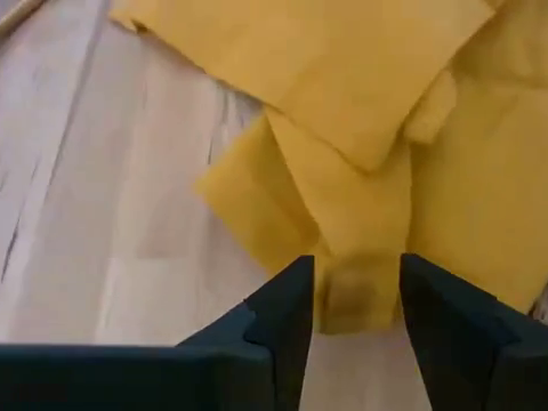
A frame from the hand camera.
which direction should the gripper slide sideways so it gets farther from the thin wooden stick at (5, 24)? Right
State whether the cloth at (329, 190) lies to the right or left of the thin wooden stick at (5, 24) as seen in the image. Right
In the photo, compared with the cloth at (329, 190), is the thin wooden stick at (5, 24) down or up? Up
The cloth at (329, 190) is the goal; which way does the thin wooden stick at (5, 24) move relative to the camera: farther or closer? Closer
